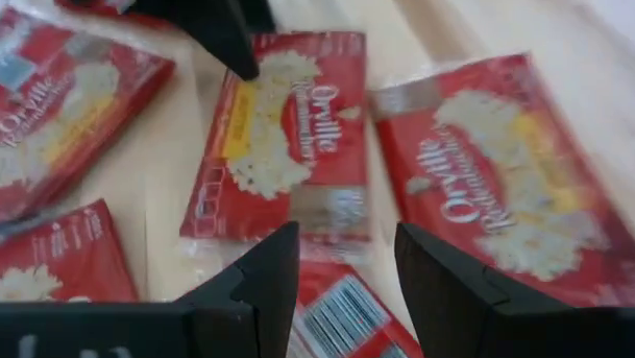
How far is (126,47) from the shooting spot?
0.275m

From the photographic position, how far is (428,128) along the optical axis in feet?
0.663

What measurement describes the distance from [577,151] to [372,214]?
0.115 metres

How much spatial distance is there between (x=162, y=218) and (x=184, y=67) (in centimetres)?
13.0

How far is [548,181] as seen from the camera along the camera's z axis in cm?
17.6

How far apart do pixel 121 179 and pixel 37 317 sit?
21.8 cm

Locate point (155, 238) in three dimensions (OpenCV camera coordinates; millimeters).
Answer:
(-97, 36, 203)

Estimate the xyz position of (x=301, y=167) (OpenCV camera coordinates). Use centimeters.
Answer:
(-0.9, -0.6, 18.8)

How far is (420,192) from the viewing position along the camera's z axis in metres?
0.183

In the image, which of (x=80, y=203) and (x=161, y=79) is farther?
(x=161, y=79)

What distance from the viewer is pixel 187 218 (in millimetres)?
181

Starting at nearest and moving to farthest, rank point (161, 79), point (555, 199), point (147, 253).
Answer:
point (555, 199) → point (147, 253) → point (161, 79)

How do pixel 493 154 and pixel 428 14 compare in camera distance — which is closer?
pixel 493 154

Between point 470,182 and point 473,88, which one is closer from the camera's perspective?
point 470,182

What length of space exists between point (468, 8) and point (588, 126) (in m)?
0.128

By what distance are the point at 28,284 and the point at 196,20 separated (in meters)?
0.172

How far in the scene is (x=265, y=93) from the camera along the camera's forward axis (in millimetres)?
219

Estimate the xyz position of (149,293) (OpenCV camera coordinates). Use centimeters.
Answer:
(-9.3, 6.4, 18.8)

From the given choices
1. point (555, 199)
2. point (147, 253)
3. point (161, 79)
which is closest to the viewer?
point (555, 199)

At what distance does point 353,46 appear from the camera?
23.7cm

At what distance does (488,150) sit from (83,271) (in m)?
0.231

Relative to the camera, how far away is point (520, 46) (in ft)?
0.801

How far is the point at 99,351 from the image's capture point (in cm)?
3.5
